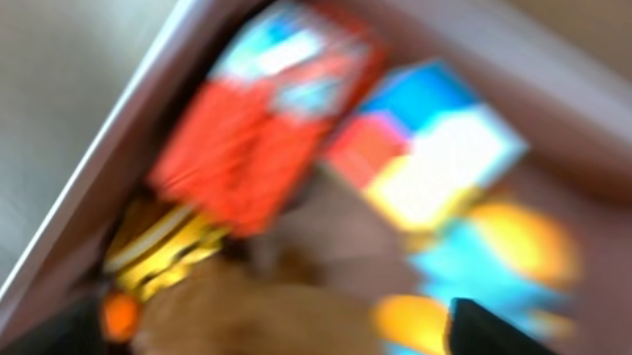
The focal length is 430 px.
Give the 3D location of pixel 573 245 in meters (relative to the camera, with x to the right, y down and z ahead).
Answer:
(0.130, 0.034, 0.227)

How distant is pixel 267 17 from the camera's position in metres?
0.16

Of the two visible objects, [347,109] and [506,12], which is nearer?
[347,109]

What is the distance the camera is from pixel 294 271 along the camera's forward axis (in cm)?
22.3

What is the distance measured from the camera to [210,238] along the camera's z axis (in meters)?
0.18

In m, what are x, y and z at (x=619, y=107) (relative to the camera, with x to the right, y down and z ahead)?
(0.153, -0.036, 0.226)

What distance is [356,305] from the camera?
18.7 centimetres

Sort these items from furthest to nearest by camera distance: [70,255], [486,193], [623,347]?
[623,347], [486,193], [70,255]

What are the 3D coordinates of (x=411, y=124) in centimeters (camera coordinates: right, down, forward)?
(3.8, -2.1, 17.3)

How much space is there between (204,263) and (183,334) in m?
0.03

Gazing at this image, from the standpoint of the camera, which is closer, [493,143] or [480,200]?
[493,143]

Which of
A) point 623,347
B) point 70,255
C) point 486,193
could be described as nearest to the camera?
point 70,255

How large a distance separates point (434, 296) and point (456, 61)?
0.384ft

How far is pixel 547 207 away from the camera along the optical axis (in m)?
0.23

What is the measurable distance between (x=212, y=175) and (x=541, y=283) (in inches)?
5.47

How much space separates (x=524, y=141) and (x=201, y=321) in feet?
0.58

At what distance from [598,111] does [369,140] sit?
0.13 m

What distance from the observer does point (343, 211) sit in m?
0.22

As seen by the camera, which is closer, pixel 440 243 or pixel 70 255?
pixel 70 255

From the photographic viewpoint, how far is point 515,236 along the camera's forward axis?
0.604 ft

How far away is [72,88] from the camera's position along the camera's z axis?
217 millimetres

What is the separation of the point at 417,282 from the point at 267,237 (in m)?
0.08

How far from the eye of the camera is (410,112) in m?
0.17
